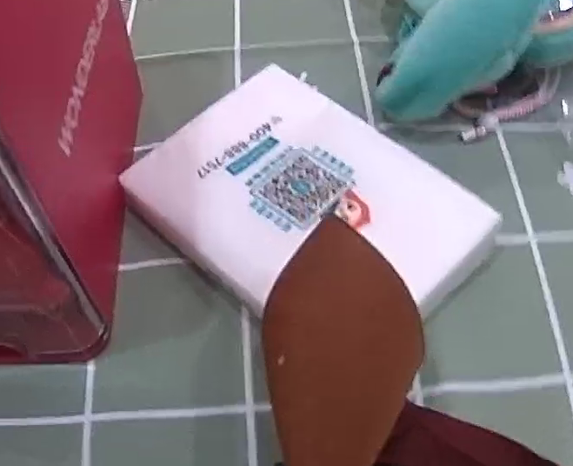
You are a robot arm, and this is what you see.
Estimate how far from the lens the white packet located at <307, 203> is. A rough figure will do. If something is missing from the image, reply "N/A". 0.19m
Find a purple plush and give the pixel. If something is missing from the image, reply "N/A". N/A
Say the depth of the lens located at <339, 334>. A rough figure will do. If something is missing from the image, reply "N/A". N/A
